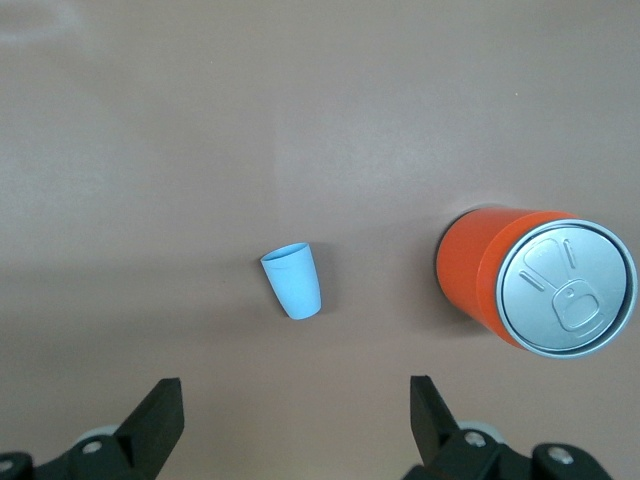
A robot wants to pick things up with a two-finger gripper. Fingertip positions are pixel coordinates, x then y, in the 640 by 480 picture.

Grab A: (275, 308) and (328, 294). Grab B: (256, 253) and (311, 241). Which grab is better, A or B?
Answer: A

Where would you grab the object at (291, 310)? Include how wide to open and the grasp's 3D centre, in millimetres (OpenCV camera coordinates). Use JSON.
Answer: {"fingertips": [[272, 298], [323, 275]], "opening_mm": 88, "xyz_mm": [-39, 72, 610]}

